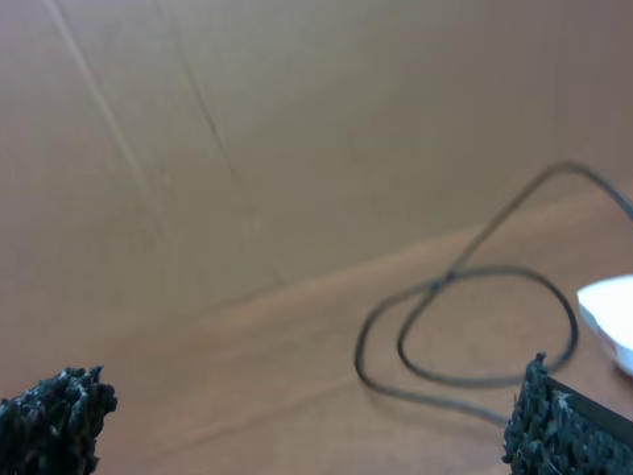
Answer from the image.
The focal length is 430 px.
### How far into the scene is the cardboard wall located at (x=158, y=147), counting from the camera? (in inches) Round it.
24 in

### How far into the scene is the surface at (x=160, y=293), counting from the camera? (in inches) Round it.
28 in

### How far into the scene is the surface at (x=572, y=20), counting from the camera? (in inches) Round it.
21 in

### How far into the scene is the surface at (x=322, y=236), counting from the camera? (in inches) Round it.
25 in

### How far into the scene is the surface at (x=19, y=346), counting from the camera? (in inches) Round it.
30 in

